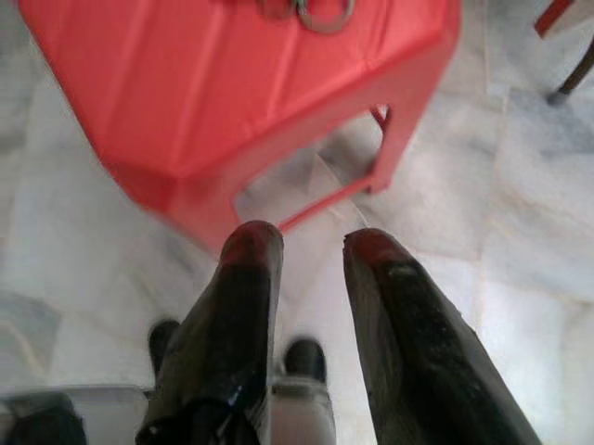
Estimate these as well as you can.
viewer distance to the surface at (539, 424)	62.4 cm
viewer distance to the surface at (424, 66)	27.3 cm
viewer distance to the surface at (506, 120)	69.6 cm
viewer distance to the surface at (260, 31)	24.9 cm
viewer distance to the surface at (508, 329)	64.3 cm
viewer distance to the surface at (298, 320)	64.9 cm
